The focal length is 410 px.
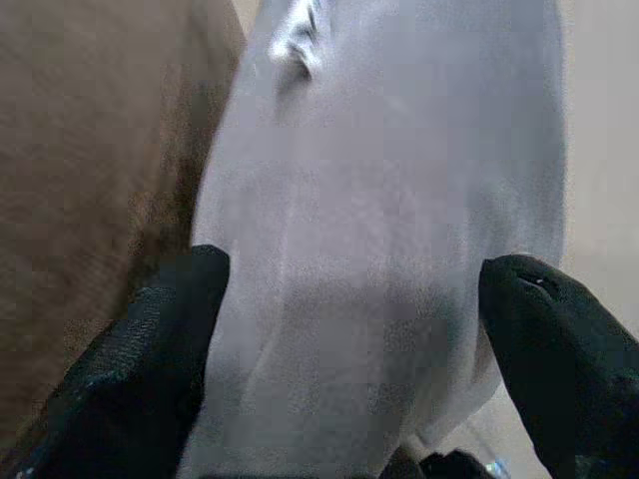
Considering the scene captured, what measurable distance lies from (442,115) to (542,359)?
59 millimetres

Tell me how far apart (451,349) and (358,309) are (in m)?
0.029

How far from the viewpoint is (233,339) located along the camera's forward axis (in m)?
0.084

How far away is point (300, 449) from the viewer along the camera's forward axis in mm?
74

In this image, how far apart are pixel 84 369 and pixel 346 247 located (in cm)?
4.8

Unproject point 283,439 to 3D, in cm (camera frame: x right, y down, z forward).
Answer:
(-0.7, 3.7, 7.5)

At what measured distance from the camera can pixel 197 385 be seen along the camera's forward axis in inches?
3.15

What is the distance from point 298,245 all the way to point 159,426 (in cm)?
4.0

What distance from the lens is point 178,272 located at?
89mm

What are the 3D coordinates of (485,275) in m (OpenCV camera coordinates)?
(0.037, 0.008, 0.094)

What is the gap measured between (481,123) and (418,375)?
0.065 meters

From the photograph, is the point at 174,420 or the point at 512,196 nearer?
the point at 174,420

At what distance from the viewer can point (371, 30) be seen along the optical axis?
9.7 cm

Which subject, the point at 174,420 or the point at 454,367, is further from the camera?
the point at 454,367

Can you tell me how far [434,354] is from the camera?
89mm

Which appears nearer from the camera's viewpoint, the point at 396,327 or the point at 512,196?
the point at 396,327

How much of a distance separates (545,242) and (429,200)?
0.063 metres

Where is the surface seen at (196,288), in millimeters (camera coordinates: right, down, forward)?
(-26, 10, 84)

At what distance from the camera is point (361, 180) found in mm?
86

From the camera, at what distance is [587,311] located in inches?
2.71

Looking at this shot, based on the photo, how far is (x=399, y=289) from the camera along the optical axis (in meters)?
0.082
